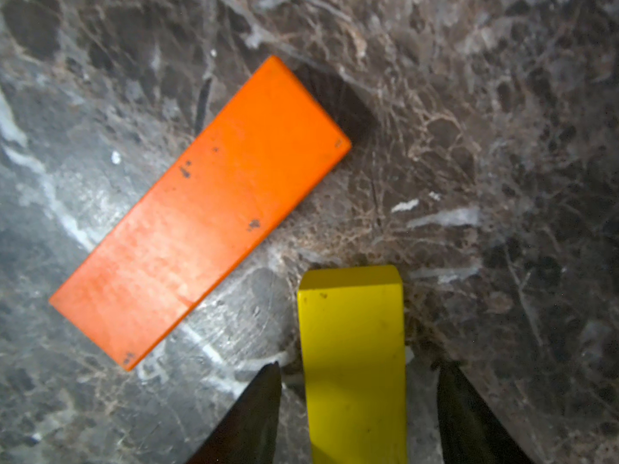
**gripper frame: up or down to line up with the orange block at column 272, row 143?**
It's up in the gripper's frame.

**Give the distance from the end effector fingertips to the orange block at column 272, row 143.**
My estimate: 7 centimeters.

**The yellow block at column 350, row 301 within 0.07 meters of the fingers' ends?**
Yes

